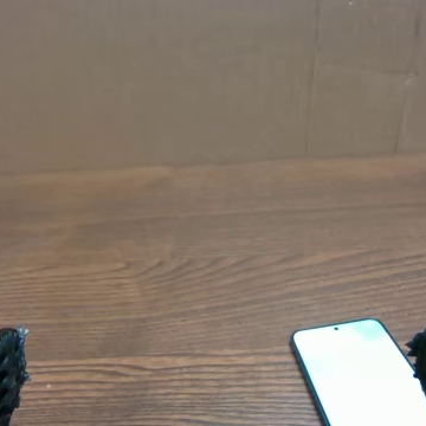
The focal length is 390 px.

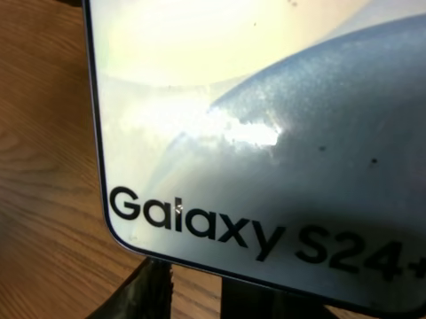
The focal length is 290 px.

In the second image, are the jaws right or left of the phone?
left
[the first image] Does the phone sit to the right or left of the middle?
right
